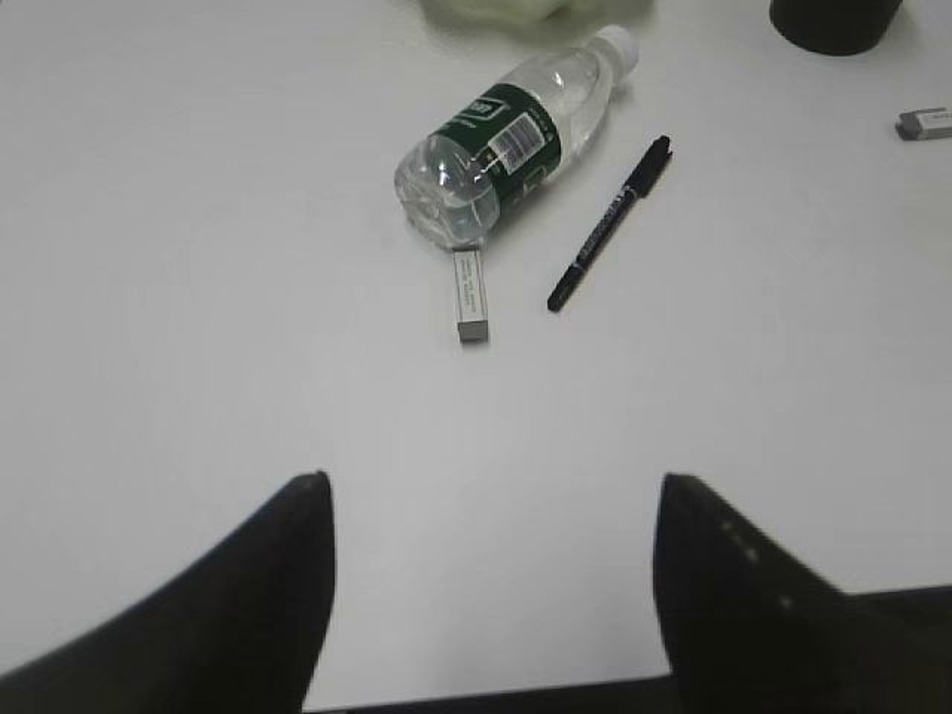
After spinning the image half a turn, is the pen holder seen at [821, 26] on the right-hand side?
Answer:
no
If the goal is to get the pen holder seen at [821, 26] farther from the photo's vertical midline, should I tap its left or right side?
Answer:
left
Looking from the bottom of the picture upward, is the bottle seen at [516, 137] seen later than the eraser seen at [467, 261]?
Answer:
yes
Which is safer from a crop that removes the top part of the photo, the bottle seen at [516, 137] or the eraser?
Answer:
the eraser
